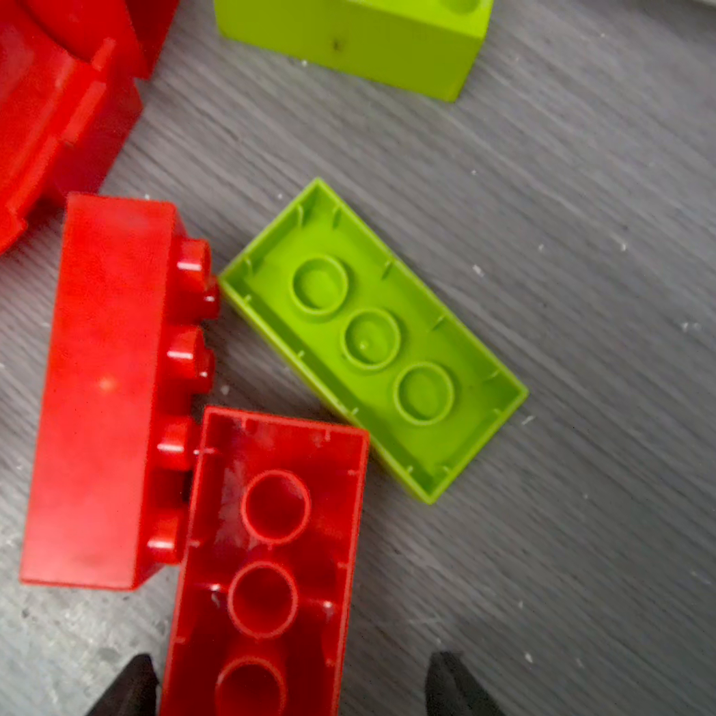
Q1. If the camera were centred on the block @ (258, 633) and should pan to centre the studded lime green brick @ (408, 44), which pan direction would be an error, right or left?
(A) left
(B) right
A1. (A)

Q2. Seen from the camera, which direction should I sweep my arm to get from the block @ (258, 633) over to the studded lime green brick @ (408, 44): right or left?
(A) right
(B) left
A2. (A)

